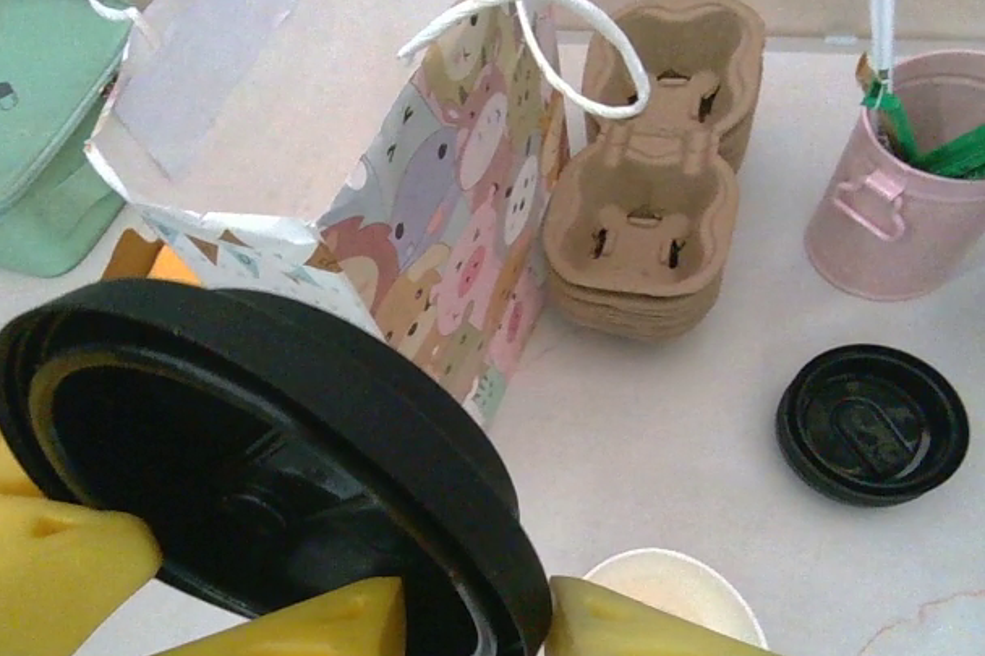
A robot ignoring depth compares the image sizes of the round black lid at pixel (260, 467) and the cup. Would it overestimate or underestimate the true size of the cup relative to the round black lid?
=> underestimate
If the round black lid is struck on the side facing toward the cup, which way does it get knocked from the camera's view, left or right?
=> left
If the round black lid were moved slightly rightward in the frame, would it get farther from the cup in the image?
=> no
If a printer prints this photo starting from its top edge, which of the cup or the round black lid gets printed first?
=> the round black lid
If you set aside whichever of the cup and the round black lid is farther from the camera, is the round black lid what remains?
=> yes
